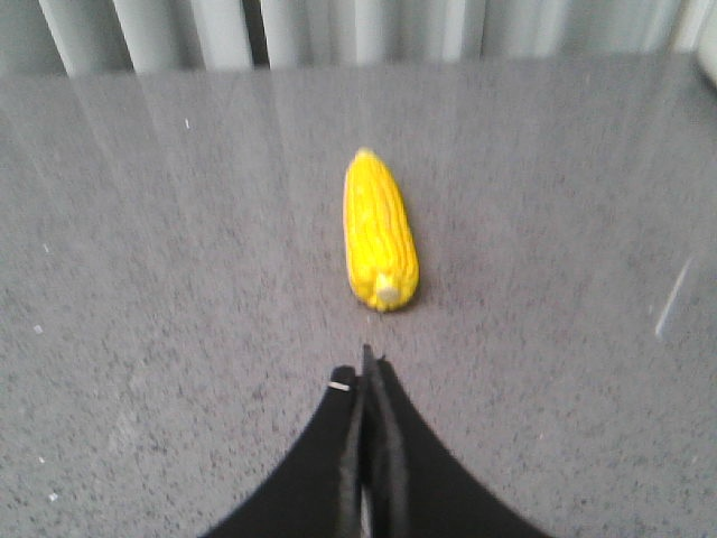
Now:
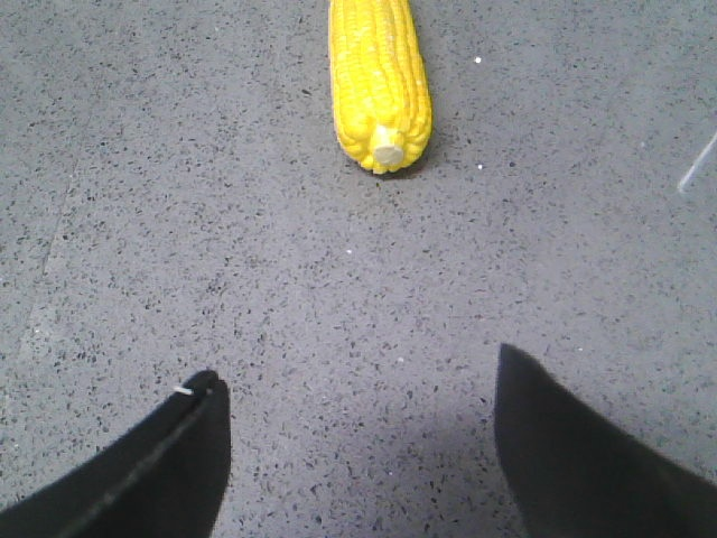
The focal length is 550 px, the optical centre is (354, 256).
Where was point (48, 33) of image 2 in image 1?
[137, 218]
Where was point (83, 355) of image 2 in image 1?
[156, 448]
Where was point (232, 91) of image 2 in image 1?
[271, 255]
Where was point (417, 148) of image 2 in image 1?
[408, 290]
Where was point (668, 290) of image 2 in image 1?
[606, 392]
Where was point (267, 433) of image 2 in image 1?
hidden
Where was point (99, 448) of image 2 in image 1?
[167, 517]
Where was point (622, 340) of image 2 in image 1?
[573, 429]
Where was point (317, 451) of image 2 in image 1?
hidden
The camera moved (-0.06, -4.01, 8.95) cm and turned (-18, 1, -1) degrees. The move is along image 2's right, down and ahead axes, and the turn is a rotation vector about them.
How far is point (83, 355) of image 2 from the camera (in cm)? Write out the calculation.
Same point in image 1: (156, 448)
Lens distortion: small
Without the rotation = (156, 448) rotated by (18, -1, 1) degrees = (155, 265)
Shift in y = 265 - 355 = -90 px
Pixels from centre = 265 - 256 = 9 px
Depth = (focal length * move down - pixels from centre * move ahead) / shift = (550 * (-4.01) - 9 * 8.95) / (-90) = (-2205.5 - 80.55) / (-90) = -2286.05 / (-90) = 25.4 cm
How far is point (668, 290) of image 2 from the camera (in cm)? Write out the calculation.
Same point in image 1: (606, 392)
Lens distortion: small
Without the rotation = (606, 392) rotated by (18, -1, 1) degrees = (587, 220)
Shift in x = 587 - 668 = -81 px
Pixels from centre = 587 - 354 = 233 px
Depth = (focal length * move right - pixels from centre * move ahead) / shift = (550 * (-0.06) - 233 * 8.95) / (-81) = (-33 - 2085.35) / (-81) = -2118.35 / (-81) = 26.2 cm
